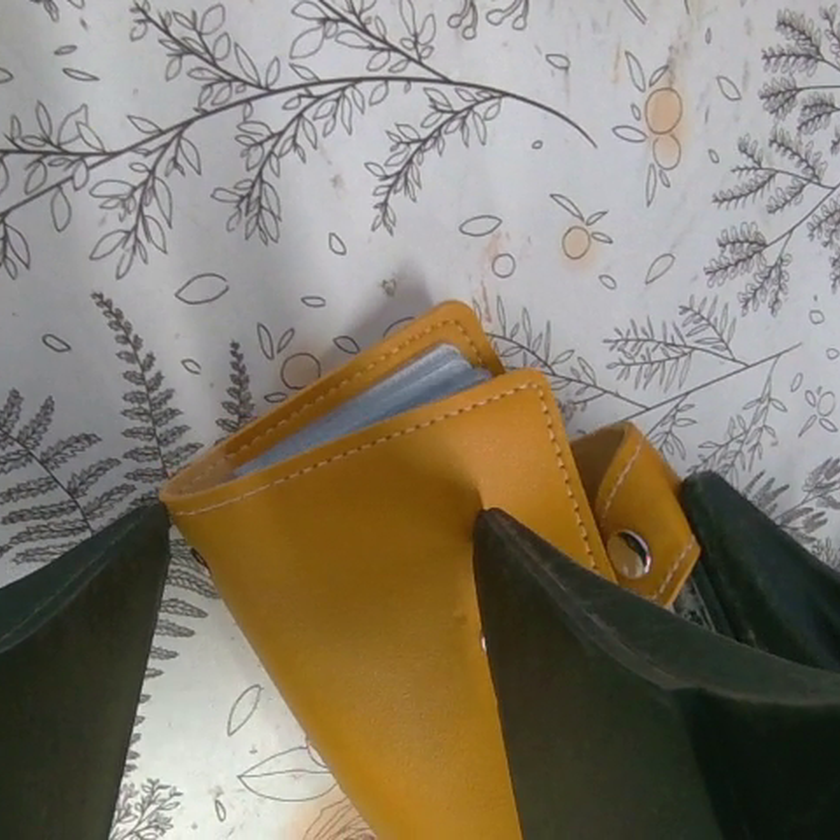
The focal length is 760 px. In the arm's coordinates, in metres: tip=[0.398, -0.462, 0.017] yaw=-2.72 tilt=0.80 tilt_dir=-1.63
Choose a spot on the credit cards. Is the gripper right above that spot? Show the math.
Credit cards: pixel (366, 408)
Spot straight below the gripper: (319, 522)
Offset right in the image ≈ 0.011 m
Offset up in the image ≈ 0.022 m
Image right, in the arm's axes = (cos(yaw), sin(yaw)) = (cos(-2.72), sin(-2.72)) = (-0.912, -0.409)
Image up, in the arm's axes = (-sin(yaw), cos(yaw)) = (0.409, -0.912)
Move = offset right * image right + offset up * image up = 0.011 * (-0.912, -0.409) + 0.022 * (0.409, -0.912) = (-0.001, -0.025) m
Goal = tip + move = (0.398, -0.462) + (-0.001, -0.025) = (0.397, -0.487) m
Length of the move = sqrt((-0.001)^2 + (-0.025)^2) = 0.025 m
Lined up (within 0.02 m)? 0.025 >= 0.02, so no
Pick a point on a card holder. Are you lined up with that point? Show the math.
Card holder: pixel (392, 560)
Spot straight below the gripper: (319, 522)
Offset right in the image ≈ 0.010 m
Offset up in the image ≈ -0.005 m
Image right, in the arm's axes = (cos(yaw), sin(yaw)) = (cos(-2.72), sin(-2.72)) = (-0.912, -0.409)
Image up, in the arm's axes = (-sin(yaw), cos(yaw)) = (0.409, -0.912)
Move = offset right * image right + offset up * image up = 0.010 * (-0.912, -0.409) + (-0.005) * (0.409, -0.912) = (-0.011, 0.000) m
Goal = tip + move = (0.398, -0.462) + (-0.011, 0.000) = (0.387, -0.462) m
Length of the move = sqrt((-0.011)^2 + 0.000^2) = 0.011 m
Lined up (within 0.02 m)? 0.011 < 0.02, so yes
